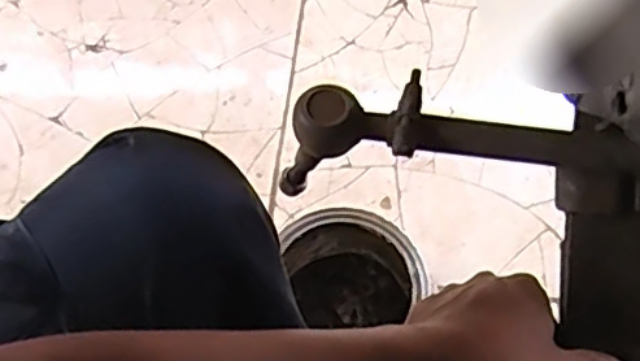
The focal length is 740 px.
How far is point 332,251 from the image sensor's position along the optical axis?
779mm

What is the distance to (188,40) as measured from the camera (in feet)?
3.090

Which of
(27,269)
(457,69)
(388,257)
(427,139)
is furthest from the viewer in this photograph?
(457,69)

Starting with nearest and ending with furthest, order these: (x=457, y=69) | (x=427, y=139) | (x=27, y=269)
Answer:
1. (x=27, y=269)
2. (x=427, y=139)
3. (x=457, y=69)

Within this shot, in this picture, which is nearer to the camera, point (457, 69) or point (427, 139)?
point (427, 139)

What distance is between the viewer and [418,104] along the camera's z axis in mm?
425

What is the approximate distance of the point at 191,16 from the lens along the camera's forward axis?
95.6 centimetres

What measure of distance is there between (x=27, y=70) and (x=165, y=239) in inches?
26.35

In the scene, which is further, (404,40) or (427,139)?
(404,40)

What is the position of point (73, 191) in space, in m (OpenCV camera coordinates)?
(-0.119, 0.005, 0.360)

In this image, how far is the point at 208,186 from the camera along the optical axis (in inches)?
14.22

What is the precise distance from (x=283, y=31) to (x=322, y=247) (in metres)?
0.314

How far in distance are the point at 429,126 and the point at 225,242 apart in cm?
14.3

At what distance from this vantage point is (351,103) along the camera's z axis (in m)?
0.431

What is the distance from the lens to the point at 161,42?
37.05 inches

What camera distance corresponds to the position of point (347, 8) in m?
0.953

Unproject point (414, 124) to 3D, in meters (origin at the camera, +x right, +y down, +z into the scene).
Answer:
(0.054, -0.032, 0.420)

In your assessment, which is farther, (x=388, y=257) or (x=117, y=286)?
(x=388, y=257)

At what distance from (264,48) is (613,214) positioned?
0.589 metres

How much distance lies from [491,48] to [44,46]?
56.0 centimetres

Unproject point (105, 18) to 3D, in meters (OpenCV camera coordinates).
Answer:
(-0.272, -0.205, 0.949)

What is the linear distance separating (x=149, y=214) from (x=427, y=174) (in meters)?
0.542

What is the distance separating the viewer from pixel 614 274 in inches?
17.25
